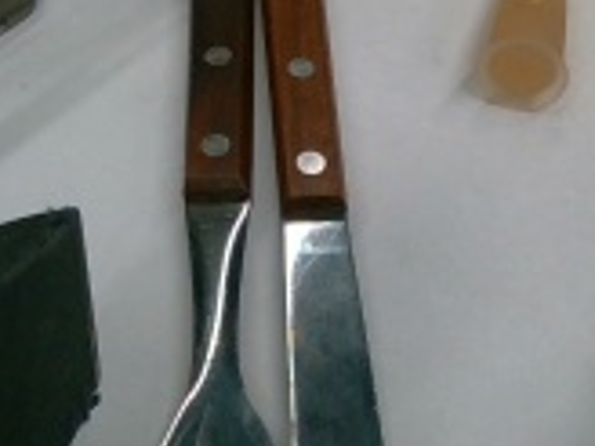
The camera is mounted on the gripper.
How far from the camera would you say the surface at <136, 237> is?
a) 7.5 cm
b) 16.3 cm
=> b) 16.3 cm
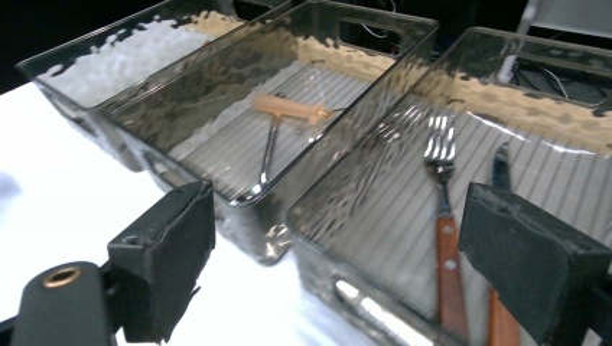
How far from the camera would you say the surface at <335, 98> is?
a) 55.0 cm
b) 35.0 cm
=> b) 35.0 cm
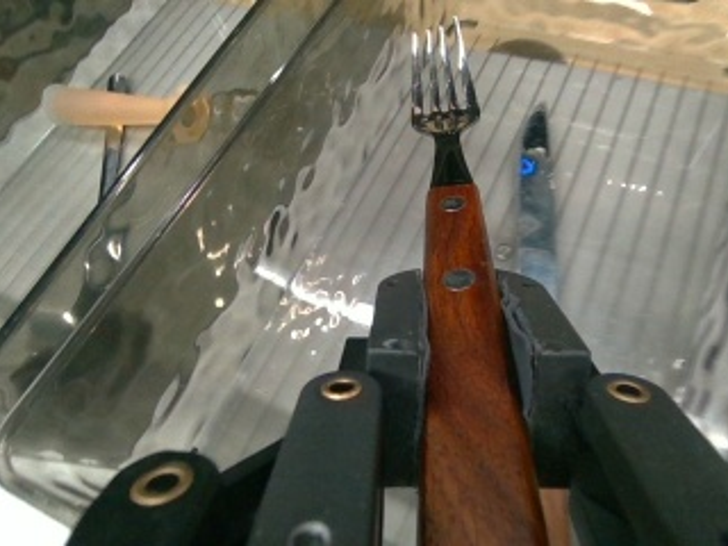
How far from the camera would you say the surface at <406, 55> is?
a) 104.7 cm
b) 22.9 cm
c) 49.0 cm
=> b) 22.9 cm
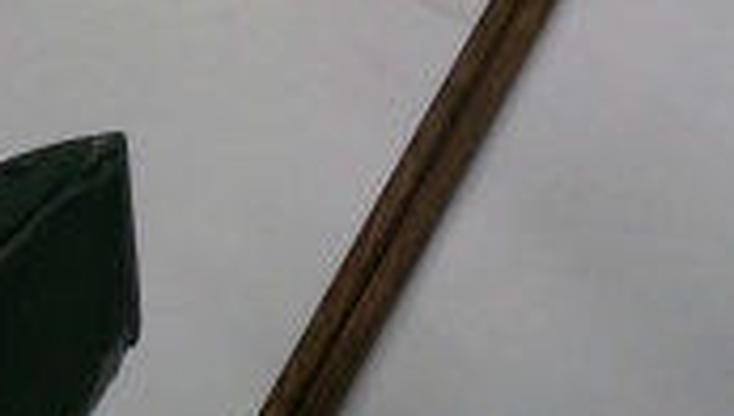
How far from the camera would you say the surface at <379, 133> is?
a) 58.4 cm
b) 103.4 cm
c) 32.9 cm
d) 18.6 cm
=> d) 18.6 cm
